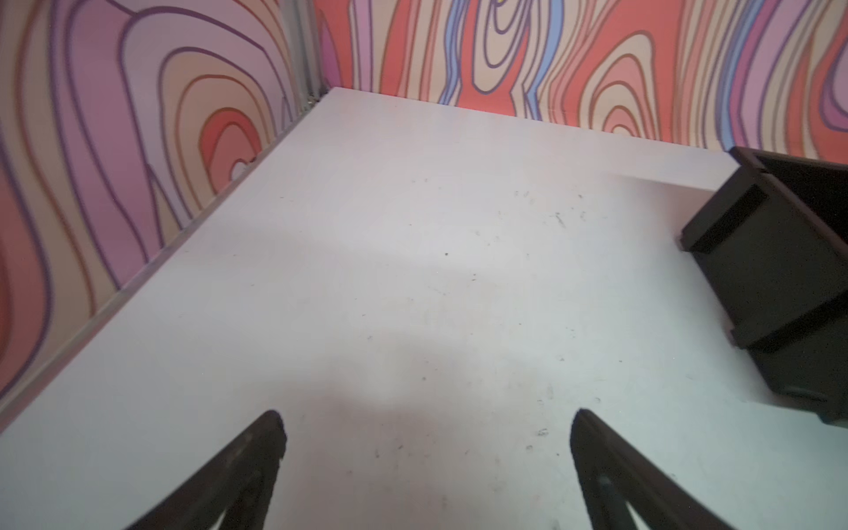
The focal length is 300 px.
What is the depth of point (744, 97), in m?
0.40
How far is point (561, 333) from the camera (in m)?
0.21
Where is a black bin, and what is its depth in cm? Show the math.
Location: (764, 238)
Edge pixels: (764, 151), (764, 377)
Apparent size = 377 - 151 = 226 px
Actual size ≈ 15.9 cm
Depth = focal length · actual size / apparent size = 300 · 15.9 / 226 = 21.1 cm
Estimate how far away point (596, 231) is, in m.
0.28
